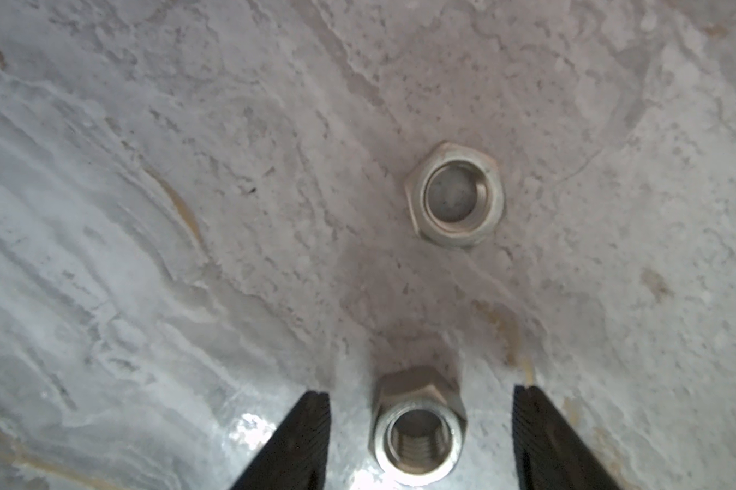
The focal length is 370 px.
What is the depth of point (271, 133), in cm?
9.7
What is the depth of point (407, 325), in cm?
10.3
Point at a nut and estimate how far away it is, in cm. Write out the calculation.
Pixel: (417, 407)
Edge pixels: (373, 421), (464, 430)
Size in the image = sqrt((464 - 373)^2 + (430 - 421)^2) = 91 px
True size ≈ 2.4 cm
Distance from the camera = focal length * true size / size in the image = 370 * 2.4 / 91 = 9.8 cm
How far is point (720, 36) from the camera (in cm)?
10.1
